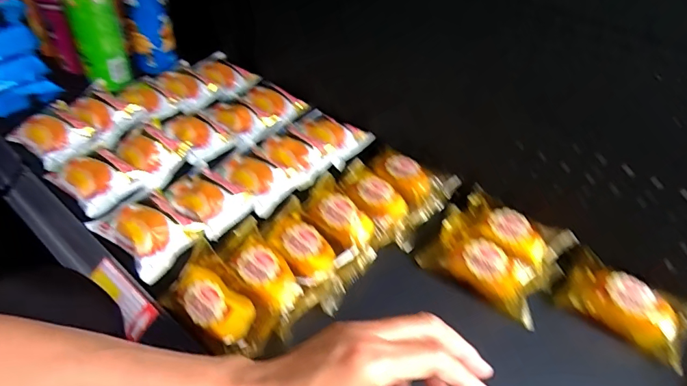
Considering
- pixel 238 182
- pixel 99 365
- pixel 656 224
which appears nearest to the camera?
pixel 99 365

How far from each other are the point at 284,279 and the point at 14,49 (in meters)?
0.462

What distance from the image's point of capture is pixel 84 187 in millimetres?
470

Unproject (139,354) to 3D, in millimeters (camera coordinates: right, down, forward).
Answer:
(-133, 105, 288)

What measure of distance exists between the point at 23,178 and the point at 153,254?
0.749 feet

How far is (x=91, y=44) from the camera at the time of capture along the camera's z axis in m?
0.614

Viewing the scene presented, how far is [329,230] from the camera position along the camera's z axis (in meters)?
0.459

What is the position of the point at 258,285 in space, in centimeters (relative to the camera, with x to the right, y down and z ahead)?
(-7.6, 8.2, 39.6)

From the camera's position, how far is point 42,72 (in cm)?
58.9

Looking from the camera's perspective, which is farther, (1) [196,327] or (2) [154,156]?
(2) [154,156]

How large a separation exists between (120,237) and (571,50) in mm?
463

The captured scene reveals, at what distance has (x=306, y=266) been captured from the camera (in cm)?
42.3

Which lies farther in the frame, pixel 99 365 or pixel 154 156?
pixel 154 156

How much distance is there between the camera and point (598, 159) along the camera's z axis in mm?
433

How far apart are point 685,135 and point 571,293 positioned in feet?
0.586

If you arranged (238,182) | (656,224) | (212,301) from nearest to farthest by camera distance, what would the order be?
(212,301) → (656,224) → (238,182)

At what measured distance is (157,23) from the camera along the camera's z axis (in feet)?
2.216

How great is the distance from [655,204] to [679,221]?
0.92 inches

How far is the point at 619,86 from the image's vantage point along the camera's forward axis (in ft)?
1.320

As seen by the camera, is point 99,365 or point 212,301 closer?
point 99,365

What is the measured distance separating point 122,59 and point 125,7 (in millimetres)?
73

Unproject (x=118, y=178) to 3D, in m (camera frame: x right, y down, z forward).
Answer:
(-0.249, -0.015, 0.491)

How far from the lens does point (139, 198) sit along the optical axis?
478 millimetres
